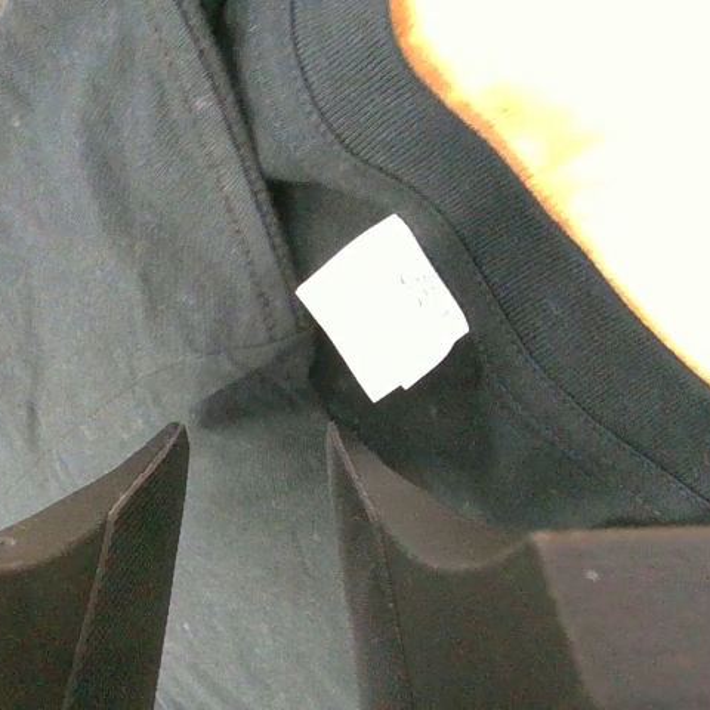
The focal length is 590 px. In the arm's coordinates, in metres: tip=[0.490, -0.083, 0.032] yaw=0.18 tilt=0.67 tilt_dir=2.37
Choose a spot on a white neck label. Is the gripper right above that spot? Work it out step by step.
White neck label: pixel (380, 309)
Spot straight below the gripper: (270, 421)
Error right in the image ~ 0.031 m
Error up in the image ~ 0.036 m
Image right, in the arm's axes = (cos(yaw), sin(yaw)) = (cos(0.18), sin(0.18)) = (0.984, 0.179)
Image up, in the arm's axes = (-sin(yaw), cos(yaw)) = (-0.179, 0.984)
Move = error right * image right + error up * image up = 0.031 * (0.984, 0.179) + 0.036 * (-0.179, 0.984) = (0.024, 0.041) m
New position = tip + move = (0.490, -0.083) + (0.024, 0.041) = (0.514, -0.042) m
Length of the move = sqrt(0.024**2 + 0.041**2) = 0.048 m
Lined up (within 0.02 m)? 0.048 >= 0.02, so no
